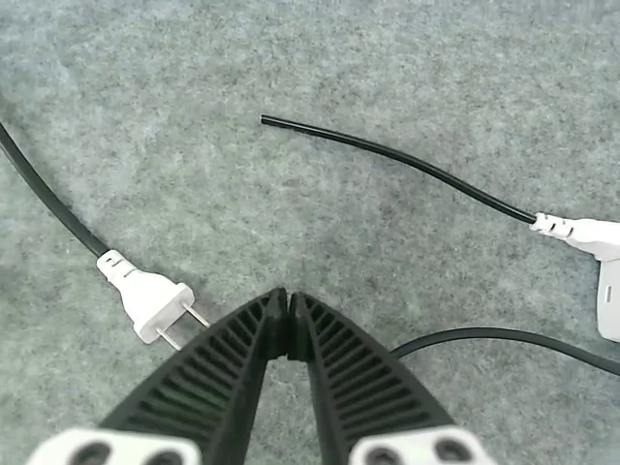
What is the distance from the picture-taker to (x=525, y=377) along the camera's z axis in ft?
0.587

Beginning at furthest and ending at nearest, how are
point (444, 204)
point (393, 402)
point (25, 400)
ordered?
point (444, 204)
point (25, 400)
point (393, 402)

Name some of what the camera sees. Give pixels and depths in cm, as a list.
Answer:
- corded white connector (572, 230): 19.1 cm

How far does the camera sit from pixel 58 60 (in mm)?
205

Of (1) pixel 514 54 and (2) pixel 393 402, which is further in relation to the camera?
(1) pixel 514 54

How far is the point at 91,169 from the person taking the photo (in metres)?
0.191

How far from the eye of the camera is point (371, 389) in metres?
0.092

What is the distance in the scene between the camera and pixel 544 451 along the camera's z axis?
0.562 feet

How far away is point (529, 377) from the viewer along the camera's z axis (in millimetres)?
179

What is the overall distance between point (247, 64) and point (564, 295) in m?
0.178

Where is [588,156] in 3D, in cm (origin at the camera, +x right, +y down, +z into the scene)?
(13.6, -3.5, 21.2)

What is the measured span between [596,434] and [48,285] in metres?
0.226

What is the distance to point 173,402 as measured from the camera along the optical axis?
0.086m

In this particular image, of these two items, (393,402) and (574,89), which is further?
(574,89)

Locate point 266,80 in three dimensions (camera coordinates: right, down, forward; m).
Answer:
(-0.019, -0.071, 0.211)

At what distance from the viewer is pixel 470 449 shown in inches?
2.94

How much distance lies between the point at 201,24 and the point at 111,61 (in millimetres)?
47

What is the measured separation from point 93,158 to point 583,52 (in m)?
0.249
